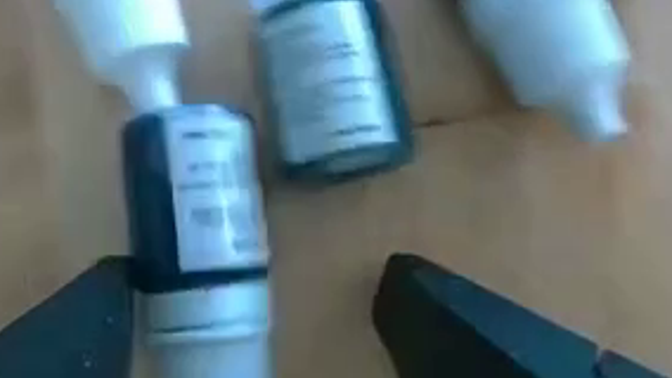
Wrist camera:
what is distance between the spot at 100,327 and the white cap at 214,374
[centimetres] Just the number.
1.8
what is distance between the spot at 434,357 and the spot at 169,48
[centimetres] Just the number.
5.0
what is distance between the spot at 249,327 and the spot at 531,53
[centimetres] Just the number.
4.7
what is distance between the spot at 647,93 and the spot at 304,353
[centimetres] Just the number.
6.0
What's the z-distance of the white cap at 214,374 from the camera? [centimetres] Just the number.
9.4
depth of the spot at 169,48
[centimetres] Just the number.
9.5
